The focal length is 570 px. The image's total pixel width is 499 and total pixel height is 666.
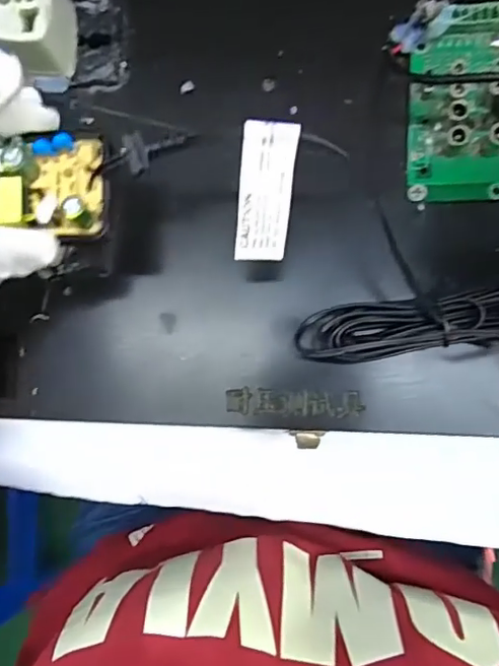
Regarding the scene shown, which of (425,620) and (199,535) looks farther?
(199,535)

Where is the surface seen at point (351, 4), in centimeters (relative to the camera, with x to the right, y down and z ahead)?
(5.0, -16.5, 31.2)

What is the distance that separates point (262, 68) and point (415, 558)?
0.275 meters

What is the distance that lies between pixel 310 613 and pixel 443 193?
20.2 centimetres

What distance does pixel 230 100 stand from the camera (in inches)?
10.69

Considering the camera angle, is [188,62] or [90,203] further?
[188,62]

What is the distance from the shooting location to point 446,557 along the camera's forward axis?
0.343 meters

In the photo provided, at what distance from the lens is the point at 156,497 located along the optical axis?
1.040ft

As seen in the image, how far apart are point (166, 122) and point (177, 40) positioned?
0.158ft

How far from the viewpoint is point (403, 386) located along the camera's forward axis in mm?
276

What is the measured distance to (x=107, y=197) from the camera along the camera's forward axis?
213 mm

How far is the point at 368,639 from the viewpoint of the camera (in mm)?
249

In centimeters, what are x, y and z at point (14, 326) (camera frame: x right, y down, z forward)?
(-11.2, -0.3, 26.6)

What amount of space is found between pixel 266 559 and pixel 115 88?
240 mm

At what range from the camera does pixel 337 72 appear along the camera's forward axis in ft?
0.884

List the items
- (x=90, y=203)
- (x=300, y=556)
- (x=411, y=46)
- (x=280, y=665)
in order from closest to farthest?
(x=90, y=203)
(x=280, y=665)
(x=411, y=46)
(x=300, y=556)

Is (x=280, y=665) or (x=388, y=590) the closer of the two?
(x=280, y=665)

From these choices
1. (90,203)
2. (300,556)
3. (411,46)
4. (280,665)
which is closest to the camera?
(90,203)

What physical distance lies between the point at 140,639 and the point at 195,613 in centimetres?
2.6

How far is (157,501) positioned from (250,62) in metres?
0.228

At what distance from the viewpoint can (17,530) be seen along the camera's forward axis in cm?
89.0

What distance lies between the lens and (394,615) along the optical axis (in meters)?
0.254

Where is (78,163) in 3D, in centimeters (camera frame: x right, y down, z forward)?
(-6.4, -6.2, 21.5)
